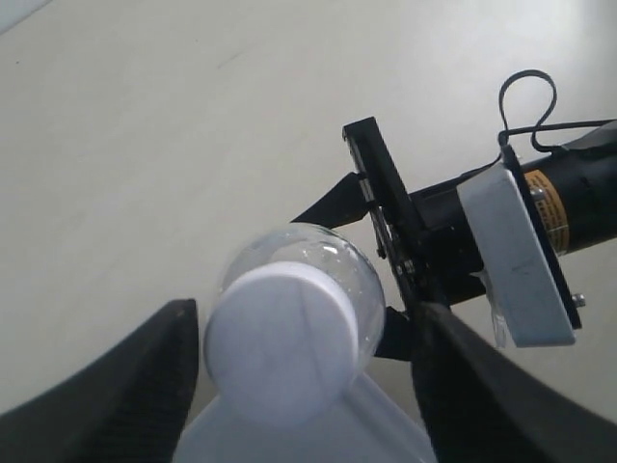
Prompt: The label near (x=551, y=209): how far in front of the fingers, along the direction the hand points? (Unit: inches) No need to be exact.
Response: Around 5in forward.

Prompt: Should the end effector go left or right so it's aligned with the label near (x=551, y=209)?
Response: My answer: right.

